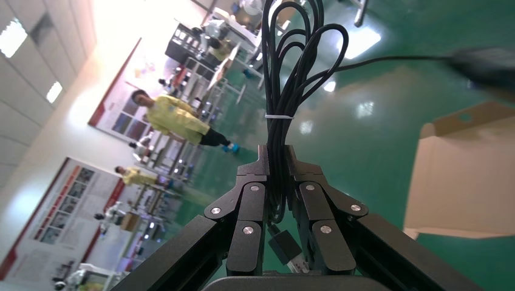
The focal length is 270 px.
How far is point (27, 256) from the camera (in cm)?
468.8
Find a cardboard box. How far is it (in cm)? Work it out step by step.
Pixel: (462, 188)
Edge pixels: (459, 111), (459, 236)
Size in the image = 236 - 111 = 125 px
Actual size ≈ 24.7 cm
Distance = focal length · actual size / size in the image = 270 · 24.7 / 125 = 53.4 cm
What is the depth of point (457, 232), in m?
0.485
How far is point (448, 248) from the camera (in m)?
0.493
